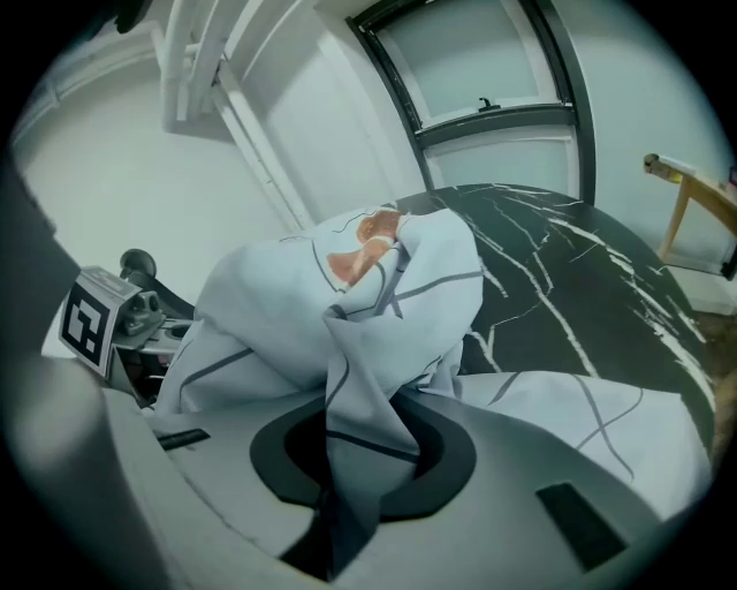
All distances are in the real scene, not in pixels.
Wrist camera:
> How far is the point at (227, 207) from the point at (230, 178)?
They're about 0.242 m apart.
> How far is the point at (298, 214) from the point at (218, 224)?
They're about 0.622 m apart.
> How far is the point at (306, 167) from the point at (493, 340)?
They're about 1.260 m apart.
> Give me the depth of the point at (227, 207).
Around 0.978 m.
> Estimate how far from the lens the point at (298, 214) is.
Roughly 1.007 m from the viewpoint.
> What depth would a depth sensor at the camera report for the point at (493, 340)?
Somewhere near 0.097 m.
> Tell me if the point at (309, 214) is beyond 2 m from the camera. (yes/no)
no
